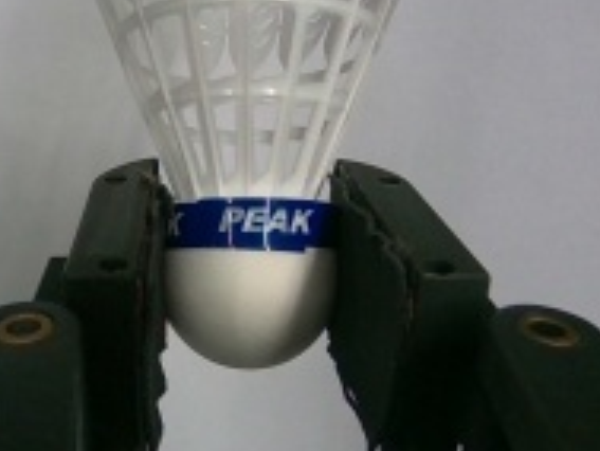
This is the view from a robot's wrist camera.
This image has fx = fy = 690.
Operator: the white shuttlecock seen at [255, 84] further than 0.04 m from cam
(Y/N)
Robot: Y
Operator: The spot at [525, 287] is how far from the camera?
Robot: 0.241 m
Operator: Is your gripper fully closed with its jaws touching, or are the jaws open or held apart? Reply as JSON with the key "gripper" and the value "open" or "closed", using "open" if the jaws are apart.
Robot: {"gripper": "open"}
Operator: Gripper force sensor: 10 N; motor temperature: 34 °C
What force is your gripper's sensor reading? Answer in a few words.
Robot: 10 N
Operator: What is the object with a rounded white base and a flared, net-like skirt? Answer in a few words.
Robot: A plastic shuttlecock
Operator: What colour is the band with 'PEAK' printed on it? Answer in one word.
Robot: Blue
